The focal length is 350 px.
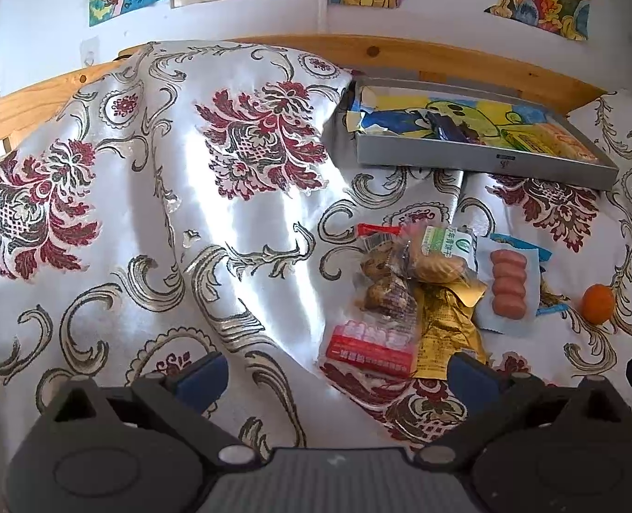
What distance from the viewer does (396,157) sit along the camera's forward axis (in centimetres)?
34.9

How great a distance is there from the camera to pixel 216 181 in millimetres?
298

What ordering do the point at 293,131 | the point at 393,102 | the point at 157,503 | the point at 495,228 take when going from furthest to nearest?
the point at 393,102 > the point at 293,131 > the point at 495,228 > the point at 157,503

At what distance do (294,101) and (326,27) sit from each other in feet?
0.914

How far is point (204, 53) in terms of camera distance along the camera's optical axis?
1.242 ft

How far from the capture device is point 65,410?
0.065m

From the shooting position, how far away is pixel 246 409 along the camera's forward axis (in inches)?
7.24

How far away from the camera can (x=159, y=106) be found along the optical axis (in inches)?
11.74

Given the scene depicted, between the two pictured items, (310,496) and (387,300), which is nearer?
(310,496)

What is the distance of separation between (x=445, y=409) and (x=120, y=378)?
206 mm

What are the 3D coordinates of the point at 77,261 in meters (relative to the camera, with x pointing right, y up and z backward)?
(-0.187, -0.002, -0.221)

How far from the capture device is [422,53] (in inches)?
18.81

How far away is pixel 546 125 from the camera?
0.401 meters

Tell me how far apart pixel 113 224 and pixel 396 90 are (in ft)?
1.535

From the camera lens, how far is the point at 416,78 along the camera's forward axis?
0.505m

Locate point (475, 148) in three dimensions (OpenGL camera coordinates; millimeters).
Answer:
(167, 117, -322)

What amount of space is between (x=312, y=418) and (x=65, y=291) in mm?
189

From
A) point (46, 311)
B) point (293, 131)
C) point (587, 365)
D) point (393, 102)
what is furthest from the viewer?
point (393, 102)

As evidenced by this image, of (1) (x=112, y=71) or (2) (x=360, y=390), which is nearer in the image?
(2) (x=360, y=390)

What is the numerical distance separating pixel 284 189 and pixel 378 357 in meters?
0.183

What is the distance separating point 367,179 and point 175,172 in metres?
0.205

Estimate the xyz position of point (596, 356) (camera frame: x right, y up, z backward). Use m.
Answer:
(0.229, -0.080, -0.203)

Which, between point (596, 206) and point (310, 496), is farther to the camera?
point (596, 206)
